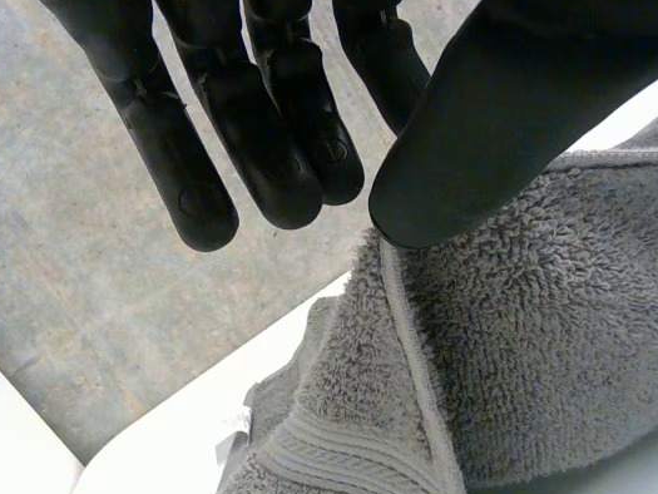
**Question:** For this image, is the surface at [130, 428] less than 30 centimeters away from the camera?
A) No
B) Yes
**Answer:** A) No

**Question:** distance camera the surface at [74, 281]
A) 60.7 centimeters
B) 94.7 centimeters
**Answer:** A) 60.7 centimeters

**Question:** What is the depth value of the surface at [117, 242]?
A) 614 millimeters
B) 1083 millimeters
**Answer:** A) 614 millimeters

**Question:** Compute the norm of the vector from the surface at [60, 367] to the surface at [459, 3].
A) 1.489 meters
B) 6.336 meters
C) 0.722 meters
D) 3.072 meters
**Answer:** C) 0.722 meters

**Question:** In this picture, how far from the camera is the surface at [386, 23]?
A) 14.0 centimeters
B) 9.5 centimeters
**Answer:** A) 14.0 centimeters

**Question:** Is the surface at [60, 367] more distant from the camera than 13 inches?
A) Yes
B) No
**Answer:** A) Yes

